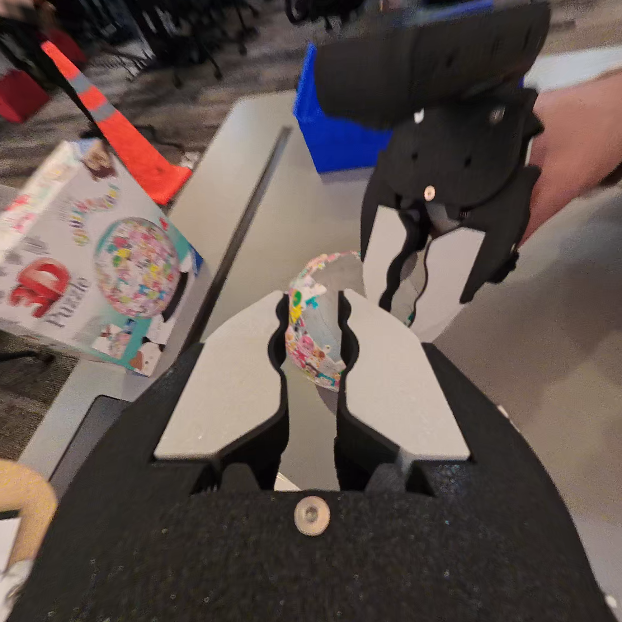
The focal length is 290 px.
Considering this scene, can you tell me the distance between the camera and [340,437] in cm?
7.6

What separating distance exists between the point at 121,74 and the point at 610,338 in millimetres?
4271

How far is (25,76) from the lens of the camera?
2.931 m

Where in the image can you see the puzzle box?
(80,254)

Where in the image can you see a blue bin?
[334, 134]

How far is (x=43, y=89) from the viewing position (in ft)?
10.977

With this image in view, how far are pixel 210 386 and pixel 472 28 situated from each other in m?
0.137

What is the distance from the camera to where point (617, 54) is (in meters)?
0.454

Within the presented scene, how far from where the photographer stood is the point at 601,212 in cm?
33.2

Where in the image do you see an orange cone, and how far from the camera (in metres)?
[121,127], 1.511 metres

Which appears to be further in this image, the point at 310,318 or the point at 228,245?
the point at 228,245

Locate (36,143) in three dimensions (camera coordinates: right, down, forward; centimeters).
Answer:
(-243.8, -148.6, 265.4)

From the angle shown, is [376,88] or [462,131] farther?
[462,131]

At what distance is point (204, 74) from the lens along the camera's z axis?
8.342ft

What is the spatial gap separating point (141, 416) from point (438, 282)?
0.526 feet

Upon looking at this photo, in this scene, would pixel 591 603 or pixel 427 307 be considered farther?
pixel 427 307

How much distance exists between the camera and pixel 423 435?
0.065 meters

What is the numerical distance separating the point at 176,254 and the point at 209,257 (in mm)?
62

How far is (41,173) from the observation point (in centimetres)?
28.7

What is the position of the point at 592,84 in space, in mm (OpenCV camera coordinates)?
(158, -127, 161)
